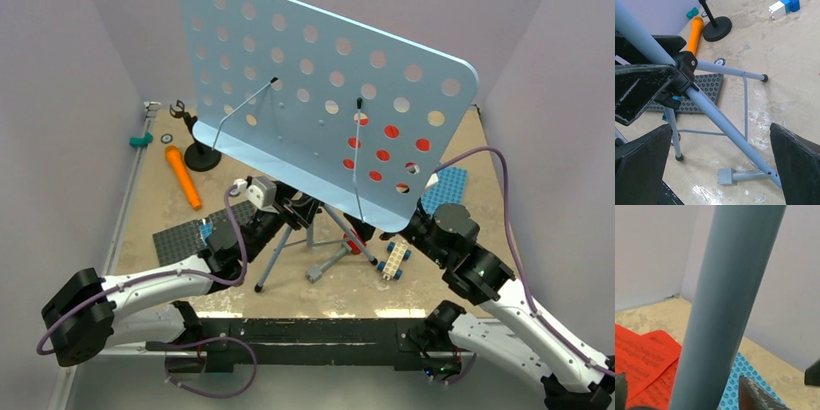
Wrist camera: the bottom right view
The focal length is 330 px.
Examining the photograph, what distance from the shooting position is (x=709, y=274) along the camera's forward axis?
9.5 centimetres

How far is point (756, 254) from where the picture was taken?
9.0 centimetres

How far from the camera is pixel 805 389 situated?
2.255 feet

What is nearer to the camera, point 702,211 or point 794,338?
point 794,338

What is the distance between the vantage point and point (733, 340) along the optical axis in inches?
4.10

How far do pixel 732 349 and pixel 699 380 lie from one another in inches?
0.63

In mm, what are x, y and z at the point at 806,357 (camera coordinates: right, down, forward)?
(202, 115, 751)

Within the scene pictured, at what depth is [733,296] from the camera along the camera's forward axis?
9.5 centimetres

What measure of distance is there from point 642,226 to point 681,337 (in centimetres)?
27.0

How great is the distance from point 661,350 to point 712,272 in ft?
1.907

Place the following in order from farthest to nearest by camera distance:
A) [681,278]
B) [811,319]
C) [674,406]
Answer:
[681,278]
[811,319]
[674,406]

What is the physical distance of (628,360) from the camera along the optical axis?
613 millimetres

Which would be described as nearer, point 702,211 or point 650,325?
point 650,325

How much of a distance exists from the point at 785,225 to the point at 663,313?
356 mm

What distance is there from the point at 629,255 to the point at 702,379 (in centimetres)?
69.9

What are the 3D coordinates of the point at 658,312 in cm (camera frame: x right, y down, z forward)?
(-14.9, 1.4, 82.1)

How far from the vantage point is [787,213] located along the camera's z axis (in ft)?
2.370

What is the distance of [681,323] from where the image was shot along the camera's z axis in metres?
0.801

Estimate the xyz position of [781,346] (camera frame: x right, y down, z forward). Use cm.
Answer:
(15.1, 9.4, 78.6)

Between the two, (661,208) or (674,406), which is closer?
(674,406)

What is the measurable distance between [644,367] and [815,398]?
1.152 feet

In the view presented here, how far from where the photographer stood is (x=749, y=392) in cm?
11.9

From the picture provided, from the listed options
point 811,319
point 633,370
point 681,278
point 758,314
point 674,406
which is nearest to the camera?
point 674,406
